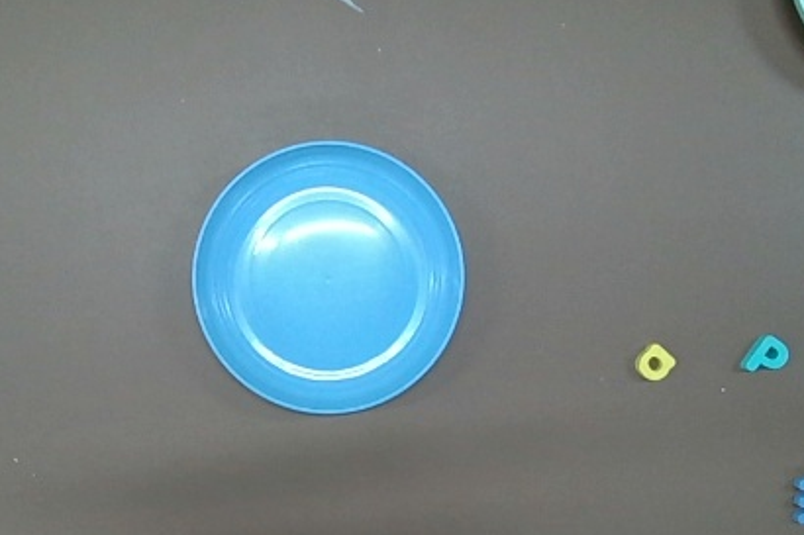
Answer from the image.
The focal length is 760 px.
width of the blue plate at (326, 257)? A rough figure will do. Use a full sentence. The breadth of the blue plate at (326, 257) is about 8 inches.
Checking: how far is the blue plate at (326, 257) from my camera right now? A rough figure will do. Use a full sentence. The camera sees the blue plate at (326, 257) at a depth of 22 inches.
